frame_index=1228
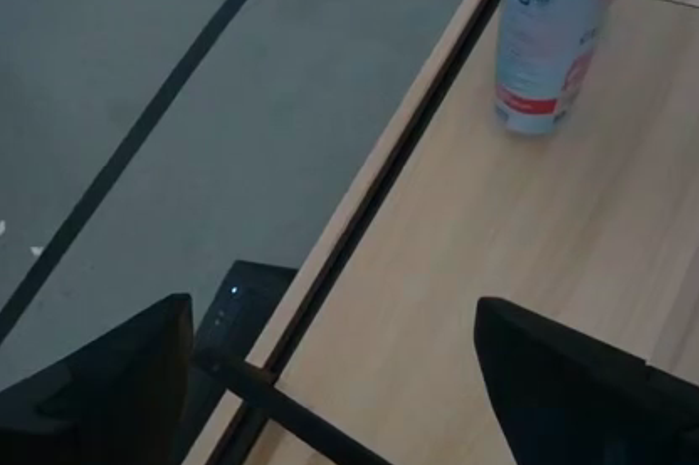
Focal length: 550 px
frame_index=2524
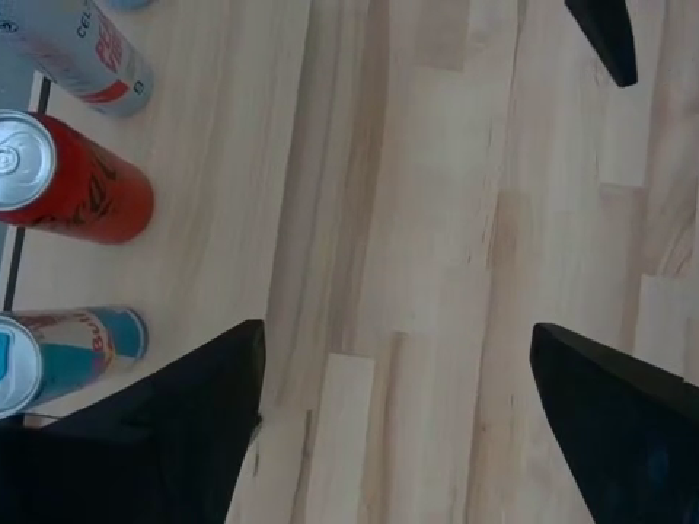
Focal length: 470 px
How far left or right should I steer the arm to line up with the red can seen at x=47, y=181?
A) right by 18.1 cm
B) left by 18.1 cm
B) left by 18.1 cm

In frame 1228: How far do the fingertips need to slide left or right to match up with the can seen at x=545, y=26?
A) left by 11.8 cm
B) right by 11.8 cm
B) right by 11.8 cm

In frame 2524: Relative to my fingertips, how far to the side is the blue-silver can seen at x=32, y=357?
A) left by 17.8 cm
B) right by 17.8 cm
A) left by 17.8 cm

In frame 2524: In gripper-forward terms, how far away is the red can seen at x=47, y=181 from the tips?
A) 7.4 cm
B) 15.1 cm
B) 15.1 cm

